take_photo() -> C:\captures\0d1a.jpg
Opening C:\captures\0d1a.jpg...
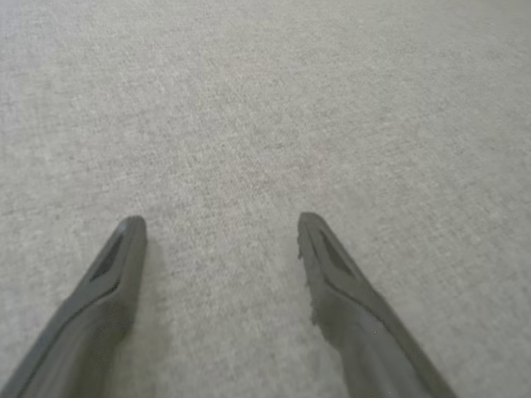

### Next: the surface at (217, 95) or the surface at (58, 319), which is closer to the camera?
the surface at (58, 319)

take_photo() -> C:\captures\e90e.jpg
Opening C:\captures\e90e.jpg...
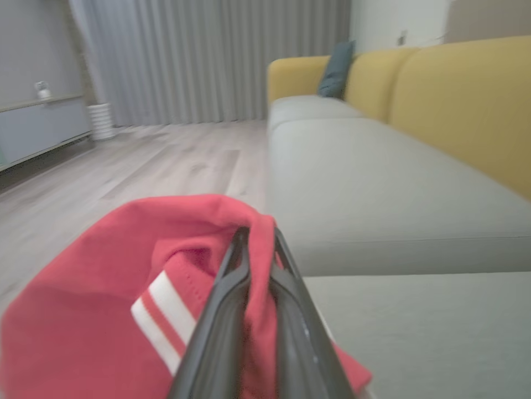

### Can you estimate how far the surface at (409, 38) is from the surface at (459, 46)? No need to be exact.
about 1048 mm

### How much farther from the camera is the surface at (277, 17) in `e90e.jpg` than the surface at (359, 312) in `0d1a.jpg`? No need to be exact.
3036 mm

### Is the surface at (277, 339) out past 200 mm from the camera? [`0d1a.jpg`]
no

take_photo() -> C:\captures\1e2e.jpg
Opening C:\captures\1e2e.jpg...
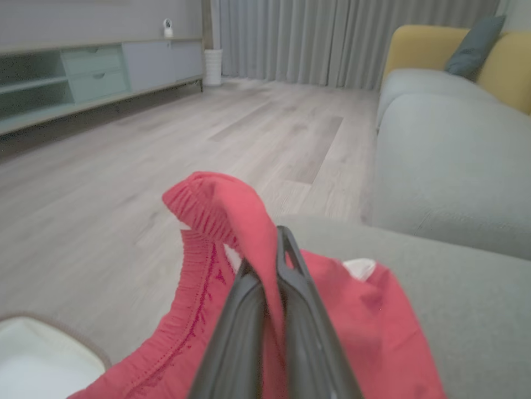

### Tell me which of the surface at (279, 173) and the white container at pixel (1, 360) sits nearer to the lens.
the white container at pixel (1, 360)

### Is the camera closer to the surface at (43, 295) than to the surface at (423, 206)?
no

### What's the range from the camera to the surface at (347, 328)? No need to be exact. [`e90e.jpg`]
about 272 mm

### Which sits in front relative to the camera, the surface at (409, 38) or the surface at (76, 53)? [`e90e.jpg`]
the surface at (409, 38)

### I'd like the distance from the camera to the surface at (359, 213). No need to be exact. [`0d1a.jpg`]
about 125 mm

